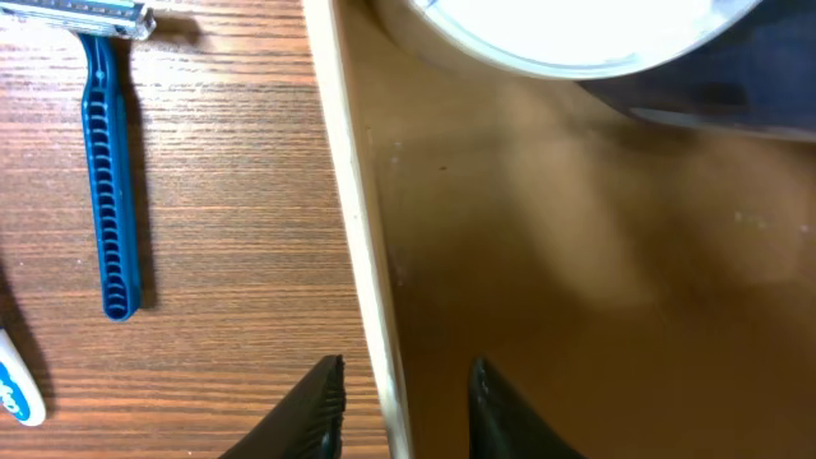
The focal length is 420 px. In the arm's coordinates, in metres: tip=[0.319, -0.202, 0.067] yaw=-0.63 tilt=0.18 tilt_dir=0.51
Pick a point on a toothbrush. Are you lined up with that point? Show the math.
Toothbrush: at (21, 397)
Where the gripper would land: (392, 261)
Error right in the image ≈ -0.155 m
Error up in the image ≈ -0.057 m
Image right, in the arm's axes = (cos(yaw), sin(yaw)) = (cos(-0.63), sin(-0.63)) = (0.808, -0.589)
Image up, in the arm's axes = (-sin(yaw), cos(yaw)) = (0.589, 0.808)
Move = error right × image right + error up × image up = -0.155 × (0.808, -0.589) + (-0.057) × (0.589, 0.808) = (-0.159, 0.045) m
New position = tip + move = (0.319, -0.202) + (-0.159, 0.045) = (0.160, -0.157) m
Distance to move = √((-0.159)² + 0.045²) = 0.165 m
Lined up (within 0.02 m)? 0.165 ≥ 0.02, so no
